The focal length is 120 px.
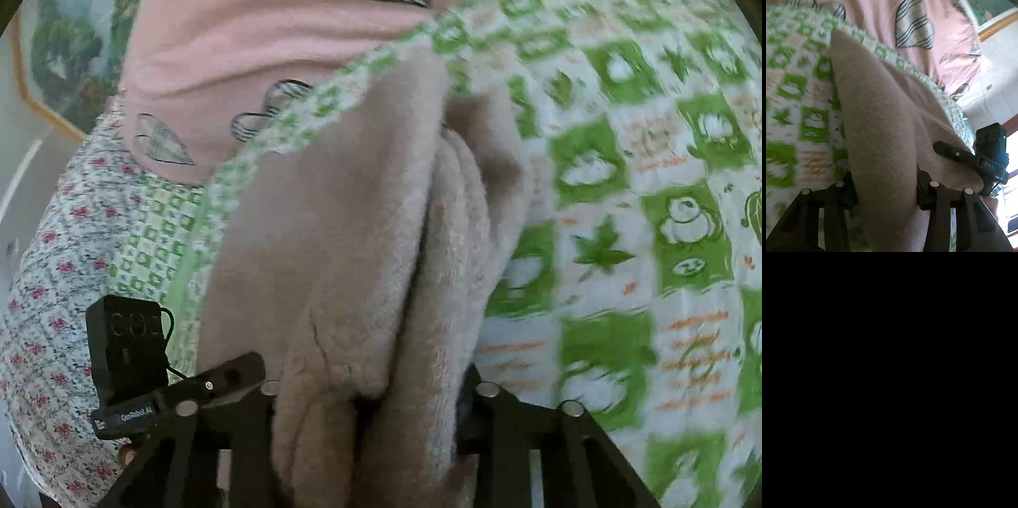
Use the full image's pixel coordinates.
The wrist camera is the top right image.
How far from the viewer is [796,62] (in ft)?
0.362

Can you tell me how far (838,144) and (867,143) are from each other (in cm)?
5.2

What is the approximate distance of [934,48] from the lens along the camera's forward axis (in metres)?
0.366

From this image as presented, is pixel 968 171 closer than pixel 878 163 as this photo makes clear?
No

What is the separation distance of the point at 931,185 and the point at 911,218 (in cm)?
2.9

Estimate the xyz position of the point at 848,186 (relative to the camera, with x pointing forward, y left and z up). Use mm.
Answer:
(74, 31, -43)

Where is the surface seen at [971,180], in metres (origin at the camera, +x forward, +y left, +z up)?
(0.135, -0.120, -0.080)

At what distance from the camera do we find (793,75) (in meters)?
0.100

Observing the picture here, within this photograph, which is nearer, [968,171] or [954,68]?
[968,171]

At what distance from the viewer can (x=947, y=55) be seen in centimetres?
43.2

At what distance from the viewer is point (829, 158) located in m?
0.104

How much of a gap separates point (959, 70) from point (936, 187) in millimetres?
671

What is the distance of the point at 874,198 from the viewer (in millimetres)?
70

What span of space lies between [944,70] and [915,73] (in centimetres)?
21.4

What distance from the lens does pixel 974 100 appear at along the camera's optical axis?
3.994ft

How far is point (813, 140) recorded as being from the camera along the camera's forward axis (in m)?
0.097

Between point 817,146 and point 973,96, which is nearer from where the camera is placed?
point 817,146
